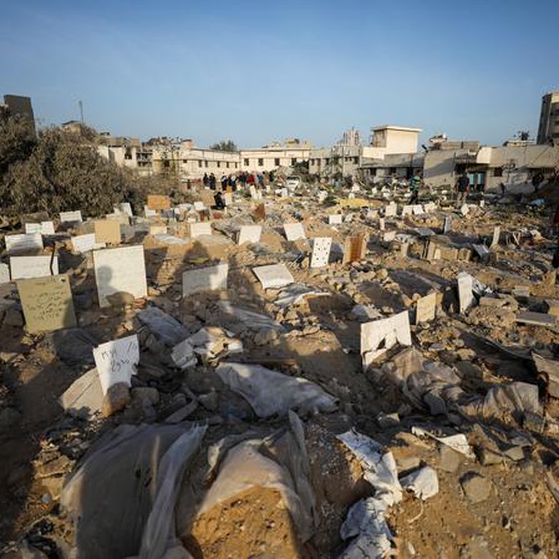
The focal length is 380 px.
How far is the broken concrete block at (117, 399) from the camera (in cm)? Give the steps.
Opposite edges: (116, 383), (116, 413)
Physical size ≈ 24.6 cm
Apparent size = 413 - 383 = 30 px
Distance = focal length × physical size / apparent size = 380 × 24.6 / 30 = 311.6 cm
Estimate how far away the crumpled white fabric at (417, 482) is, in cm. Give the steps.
Opposite edges: (403, 488), (436, 471)
Physical size ≈ 22.5 cm
Apparent size = √((436 - 403)² + (488 - 471)²) = 37 px
Distance = focal length × physical size / apparent size = 380 × 22.5 / 37 = 231.1 cm
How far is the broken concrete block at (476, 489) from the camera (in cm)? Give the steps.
Opposite edges: (461, 487), (492, 487)
Physical size ≈ 19.0 cm
Apparent size = 492 - 461 = 31 px
Distance = focal length × physical size / apparent size = 380 × 19.0 / 31 = 232.9 cm
